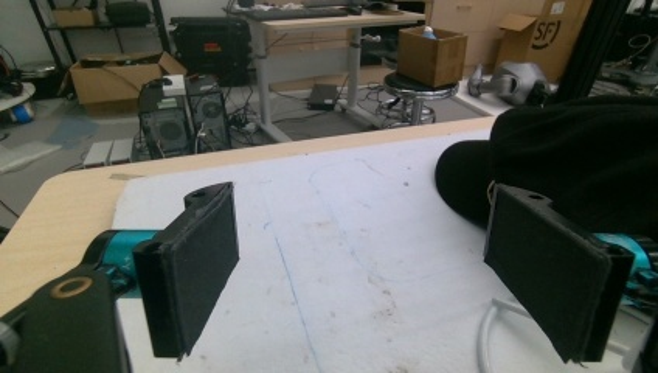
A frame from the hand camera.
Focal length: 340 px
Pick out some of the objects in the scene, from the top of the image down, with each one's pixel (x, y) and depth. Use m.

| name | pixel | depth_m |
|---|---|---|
| metal shelf | [159, 24] | 2.456 |
| cardboard box | [548, 39] | 2.466 |
| black computer tower | [219, 47] | 2.523 |
| cardboard box | [438, 62] | 1.288 |
| wooden desk | [269, 69] | 1.851 |
| cardboard box | [101, 83] | 2.098 |
| round stool | [412, 94] | 1.360 |
| black computer tower | [205, 97] | 1.542 |
| black computer tower | [165, 128] | 1.347 |
| black cap | [596, 157] | 0.230 |
| wooden desk | [53, 233] | 0.309 |
| white cable | [484, 358] | 0.195 |

